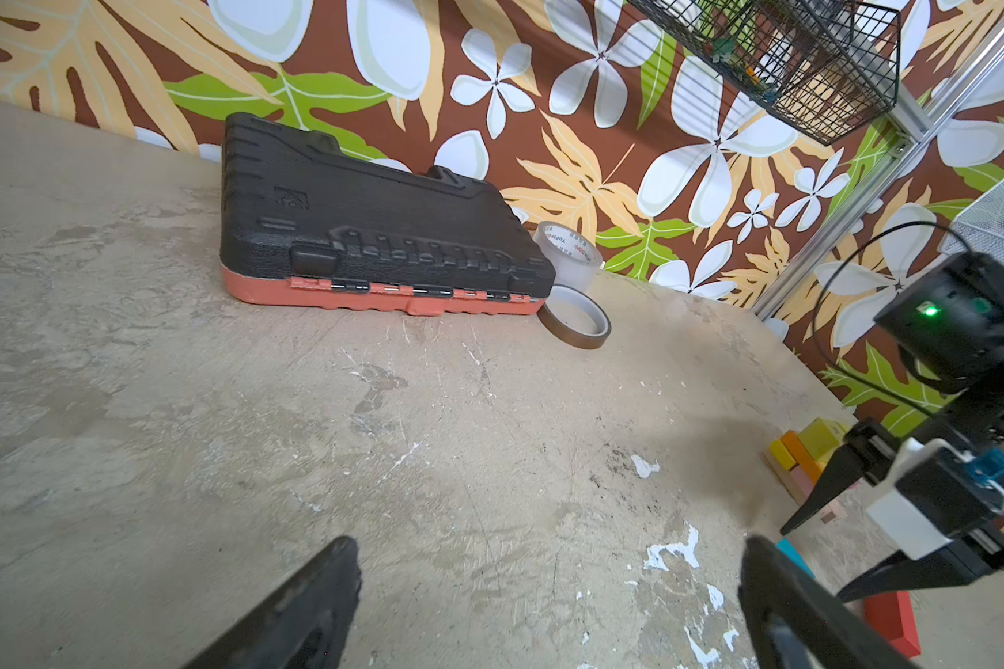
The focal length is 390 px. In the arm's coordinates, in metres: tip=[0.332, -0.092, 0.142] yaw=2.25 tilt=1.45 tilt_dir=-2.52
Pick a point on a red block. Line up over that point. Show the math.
Red block: pixel (887, 610)
Where the gripper would land: below the image
Offset right in the image: about 0.358 m
Offset up in the image: about 0.090 m
Image right, in the arm's axes = (cos(yaw), sin(yaw)) = (cos(2.25), sin(2.25)) = (-0.628, 0.778)
Image up, in the arm's axes = (-sin(yaw), cos(yaw)) = (-0.778, -0.628)
Move = offset right * image right + offset up * image up = 0.358 * (-0.628, 0.778) + 0.090 * (-0.778, -0.628) = (-0.295, 0.222) m
New position = tip + move = (0.332, -0.092) + (-0.295, 0.222) = (0.037, 0.130) m
Distance to move = sqrt((-0.295)^2 + 0.222^2) = 0.369 m
Already lined up (within 0.02 m)? 0.369 >= 0.02, so no
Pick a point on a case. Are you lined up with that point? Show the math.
Case: pixel (342, 231)
Where the gripper would land: below the image
Offset right in the image: about -0.131 m
Offset up in the image: about 0.224 m
Image right, in the arm's axes = (cos(yaw), sin(yaw)) = (cos(2.25), sin(2.25)) = (-0.628, 0.778)
Image up, in the arm's axes = (-sin(yaw), cos(yaw)) = (-0.778, -0.628)
Move = offset right * image right + offset up * image up = -0.131 * (-0.628, 0.778) + 0.224 * (-0.778, -0.628) = (-0.092, -0.243) m
New position = tip + move = (0.332, -0.092) + (-0.092, -0.243) = (0.240, -0.335) m
Distance to move = sqrt((-0.092)^2 + (-0.243)^2) = 0.260 m
Lined up (within 0.02 m)? 0.260 >= 0.02, so no
